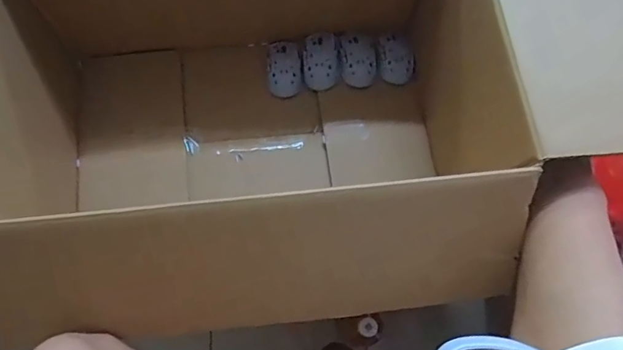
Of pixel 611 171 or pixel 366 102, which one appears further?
pixel 366 102

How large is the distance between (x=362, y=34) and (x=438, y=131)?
22.6 cm

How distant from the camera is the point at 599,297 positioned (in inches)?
18.01

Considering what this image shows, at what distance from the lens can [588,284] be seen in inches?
18.27

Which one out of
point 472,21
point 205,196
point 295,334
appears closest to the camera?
point 472,21

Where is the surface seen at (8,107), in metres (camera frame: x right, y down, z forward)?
(-0.378, -0.084, 0.594)

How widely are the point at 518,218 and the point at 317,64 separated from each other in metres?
0.427

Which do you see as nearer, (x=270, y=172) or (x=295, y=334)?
(x=270, y=172)

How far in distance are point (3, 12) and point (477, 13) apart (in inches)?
23.09

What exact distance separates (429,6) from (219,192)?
0.425 meters

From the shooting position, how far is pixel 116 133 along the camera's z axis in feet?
2.786

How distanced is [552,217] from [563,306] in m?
0.090

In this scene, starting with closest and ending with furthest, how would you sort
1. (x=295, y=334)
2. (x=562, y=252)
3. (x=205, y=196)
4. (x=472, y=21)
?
1. (x=562, y=252)
2. (x=472, y=21)
3. (x=205, y=196)
4. (x=295, y=334)

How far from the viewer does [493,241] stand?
1.720 ft

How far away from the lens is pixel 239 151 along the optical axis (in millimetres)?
781

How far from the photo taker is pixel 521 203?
1.643ft

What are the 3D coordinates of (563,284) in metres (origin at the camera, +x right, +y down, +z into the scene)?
(0.250, 0.109, 0.472)

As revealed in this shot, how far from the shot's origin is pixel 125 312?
526 millimetres

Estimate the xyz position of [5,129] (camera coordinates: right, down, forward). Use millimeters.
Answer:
(-374, -56, 582)

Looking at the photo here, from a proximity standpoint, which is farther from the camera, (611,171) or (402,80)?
(402,80)

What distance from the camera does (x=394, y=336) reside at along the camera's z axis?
0.885 m

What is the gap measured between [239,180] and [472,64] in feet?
1.288

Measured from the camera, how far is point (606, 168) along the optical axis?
62.6cm
